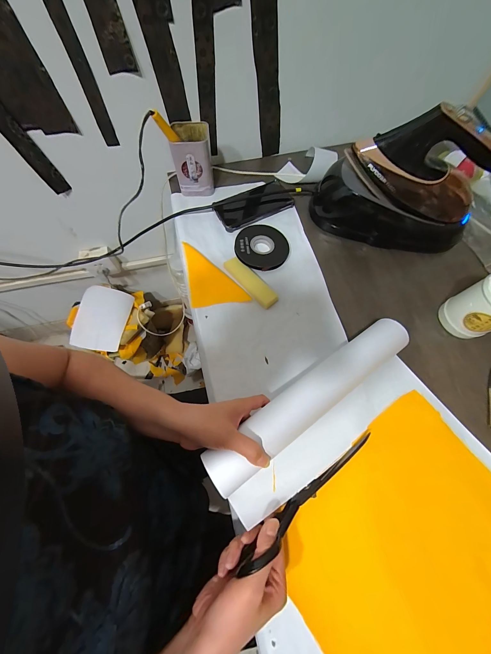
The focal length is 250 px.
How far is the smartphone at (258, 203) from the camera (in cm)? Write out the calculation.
Opposite edges: (219, 219), (290, 189)
True size across the view ≈ 16.6 cm
Apparent size = √((290 - 219)² + (219 - 189)²) = 77 px
Depth = focal length · true size / apparent size = 250 · 16.6 / 77 = 53.9 cm
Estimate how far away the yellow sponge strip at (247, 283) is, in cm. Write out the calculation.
Opposite edges: (228, 259), (272, 305)
True size across the view ≈ 12.0 cm
Apparent size = √((272 - 228)² + (305 - 259)²) = 64 px
Depth = focal length · true size / apparent size = 250 · 12.0 / 64 = 46.9 cm
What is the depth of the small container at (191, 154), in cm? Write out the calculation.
Opposite edges: (187, 121), (194, 196)
True size across the view ≈ 15.6 cm
Apparent size = √((194 - 187)² + (196 - 121)²) = 75 px
Depth = focal length · true size / apparent size = 250 · 15.6 / 75 = 52.0 cm
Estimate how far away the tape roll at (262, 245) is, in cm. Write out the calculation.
Opposite edges: (234, 247), (289, 247)
True size across the view ≈ 11.0 cm
Apparent size = 289 - 234 = 55 px
Depth = focal length · true size / apparent size = 250 · 11.0 / 55 = 50.0 cm
